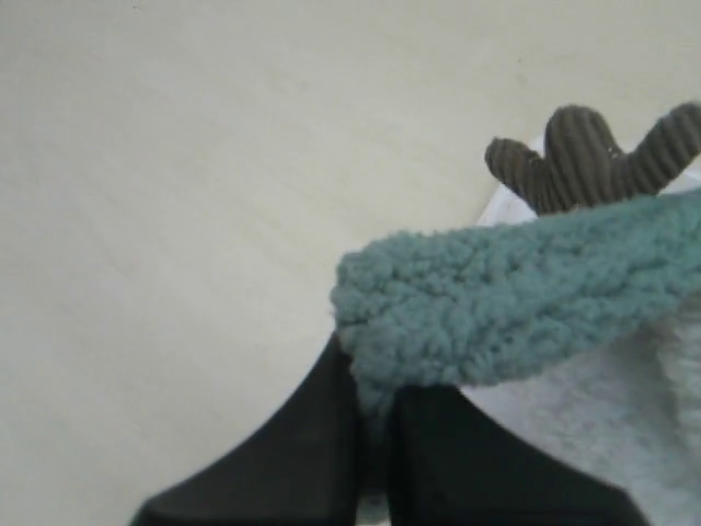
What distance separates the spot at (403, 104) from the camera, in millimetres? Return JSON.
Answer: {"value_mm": 343}
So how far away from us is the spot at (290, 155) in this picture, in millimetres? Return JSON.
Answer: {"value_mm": 342}
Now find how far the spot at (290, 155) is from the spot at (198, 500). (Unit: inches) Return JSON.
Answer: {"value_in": 11.8}
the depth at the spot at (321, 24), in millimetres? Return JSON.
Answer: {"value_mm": 387}
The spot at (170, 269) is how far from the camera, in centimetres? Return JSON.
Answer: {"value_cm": 32.0}
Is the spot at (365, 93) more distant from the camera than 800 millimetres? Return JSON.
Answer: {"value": false}
